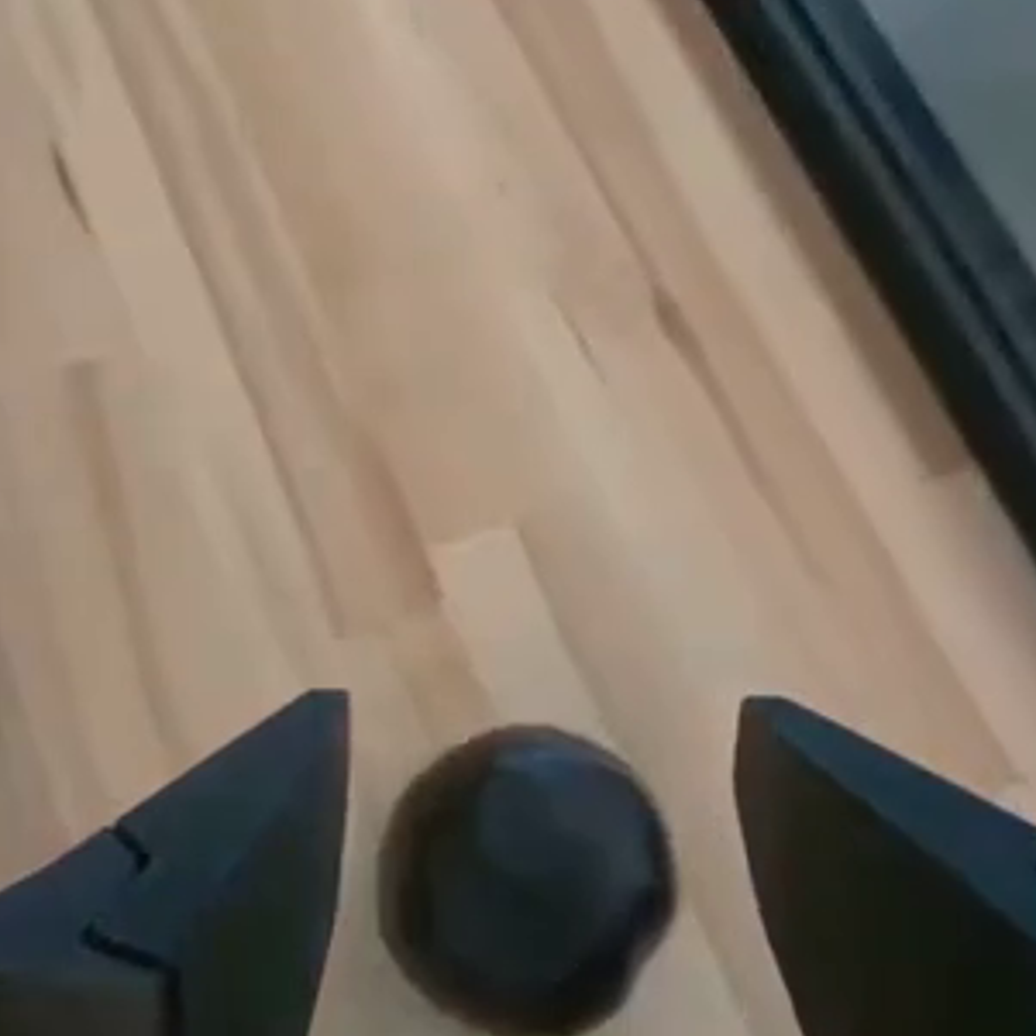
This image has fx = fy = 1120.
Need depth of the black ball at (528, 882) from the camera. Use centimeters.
Approx. 19.1 centimeters
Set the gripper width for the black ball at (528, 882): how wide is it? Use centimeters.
Approx. 5.2 centimeters
